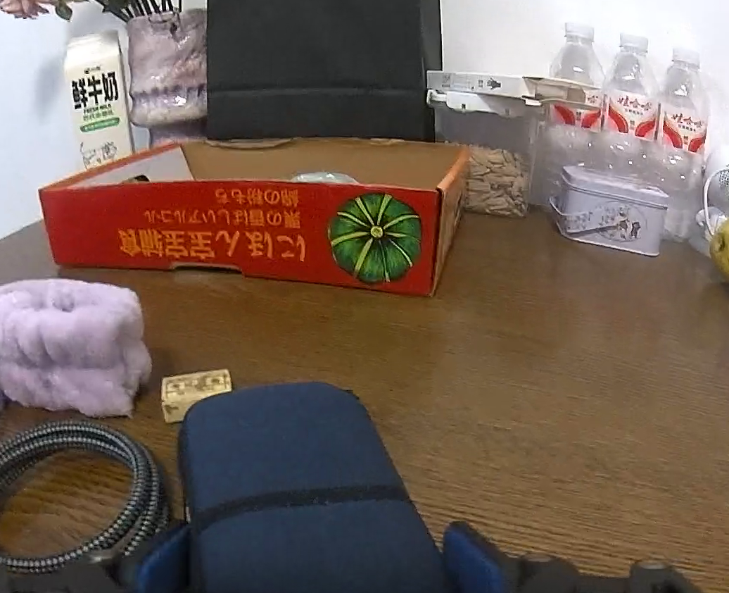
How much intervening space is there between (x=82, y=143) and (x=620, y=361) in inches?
24.65

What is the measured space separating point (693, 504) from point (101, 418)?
0.863ft

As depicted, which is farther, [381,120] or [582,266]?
[381,120]

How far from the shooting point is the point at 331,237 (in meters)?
0.33

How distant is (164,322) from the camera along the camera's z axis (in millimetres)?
299

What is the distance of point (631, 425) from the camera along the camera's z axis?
8.69 inches

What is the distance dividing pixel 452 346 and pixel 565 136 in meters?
0.36

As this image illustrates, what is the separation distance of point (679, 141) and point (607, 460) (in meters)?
0.44

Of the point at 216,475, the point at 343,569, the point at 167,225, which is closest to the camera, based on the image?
the point at 343,569

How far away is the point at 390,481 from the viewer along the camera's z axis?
137 mm

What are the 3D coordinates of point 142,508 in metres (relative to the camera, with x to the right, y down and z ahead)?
(-0.073, 0.067, 0.150)

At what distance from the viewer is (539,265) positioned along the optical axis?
40.1cm

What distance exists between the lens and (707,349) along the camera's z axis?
294mm

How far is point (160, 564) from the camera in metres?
0.10

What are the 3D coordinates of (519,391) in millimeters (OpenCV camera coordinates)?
(75, 43, 242)

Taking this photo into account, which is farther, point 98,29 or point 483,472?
point 98,29

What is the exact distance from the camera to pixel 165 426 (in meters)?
0.21

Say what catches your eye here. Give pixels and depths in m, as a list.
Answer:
- navy pouch (299, 498): 0.126 m
- bench (566, 406): 0.232 m
- milk carton (98, 100): 0.564 m
